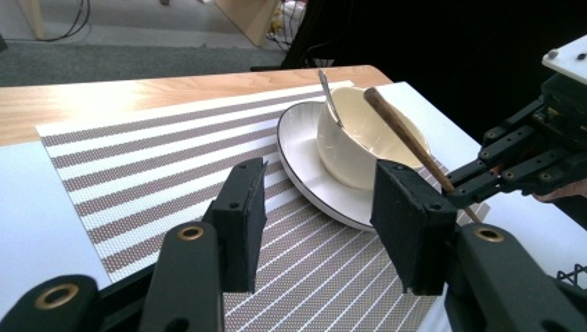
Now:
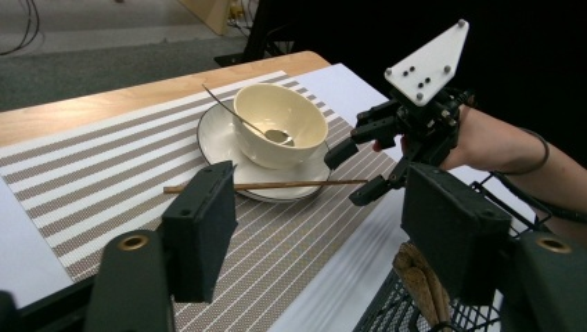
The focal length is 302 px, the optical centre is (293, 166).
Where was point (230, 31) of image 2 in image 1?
[268, 43]
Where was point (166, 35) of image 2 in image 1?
[206, 40]
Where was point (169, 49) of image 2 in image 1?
[208, 54]
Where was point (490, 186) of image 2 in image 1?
[582, 237]
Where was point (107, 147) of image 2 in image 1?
[171, 138]
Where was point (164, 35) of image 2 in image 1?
[203, 40]
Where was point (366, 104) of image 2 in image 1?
[436, 128]
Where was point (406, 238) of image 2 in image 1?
hidden
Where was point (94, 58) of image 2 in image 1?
[135, 54]
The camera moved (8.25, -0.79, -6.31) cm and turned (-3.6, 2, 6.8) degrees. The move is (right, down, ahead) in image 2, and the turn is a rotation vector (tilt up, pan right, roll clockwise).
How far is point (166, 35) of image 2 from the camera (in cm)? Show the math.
In image 1: (206, 40)
Lens distortion: small
With the camera's turn undone = (206, 40) rotated by (3.6, -2, -6.8) degrees = (176, 28)
Parallax in x = 176 − 166 = 10 px
Pixels from centre = 176 − 293 = -117 px
Depth = (focal length × move right − pixels from centre × move ahead) / parallax = (302 × 8.25 − (-117) × (-6.31)) / 10 = (2491.5 − 738.27) / 10 = 1753.23 / 10 = 175.3 cm
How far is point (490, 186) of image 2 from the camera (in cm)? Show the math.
In image 1: (582, 237)
Lens distortion: small
With the camera's turn undone = (582, 237) rotated by (3.6, -2, -6.8) degrees = (565, 183)
Parallax in x = 565 − 490 = 75 px
Pixels from centre = 565 − 293 = 272 px
Depth = (focal length × move right − pixels from centre × move ahead) / parallax = (302 × 8.25 − 272 × (-6.31)) / 75 = (2491.5 − (-1716.32)) / 75 = 4207.82 / 75 = 56.1 cm
